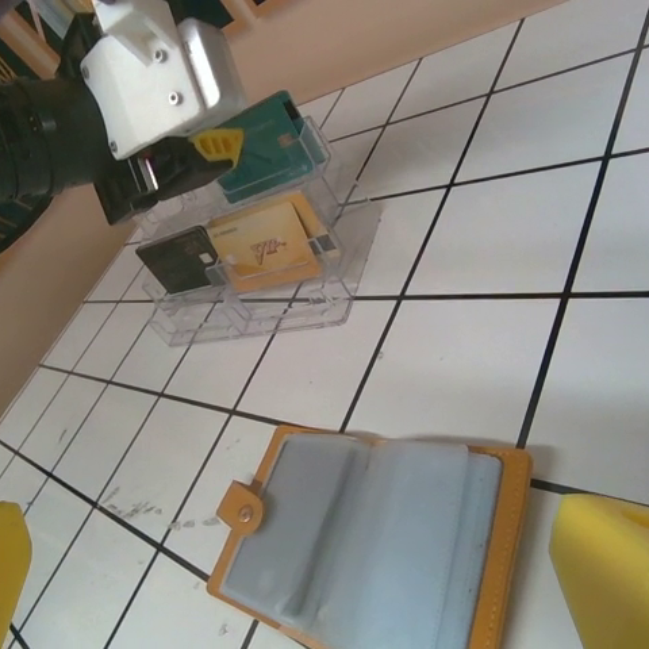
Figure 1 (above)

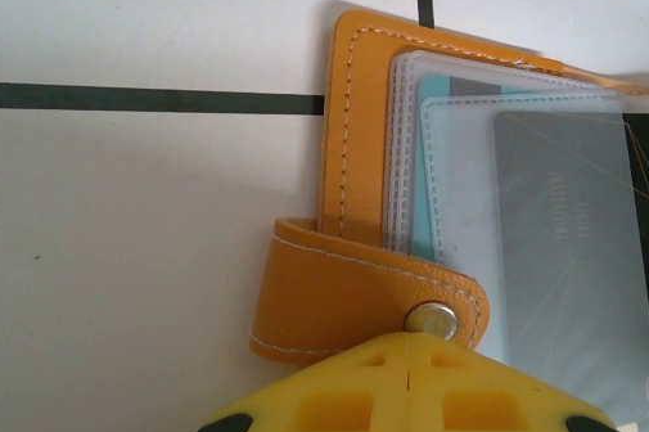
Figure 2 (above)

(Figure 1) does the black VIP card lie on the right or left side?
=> left
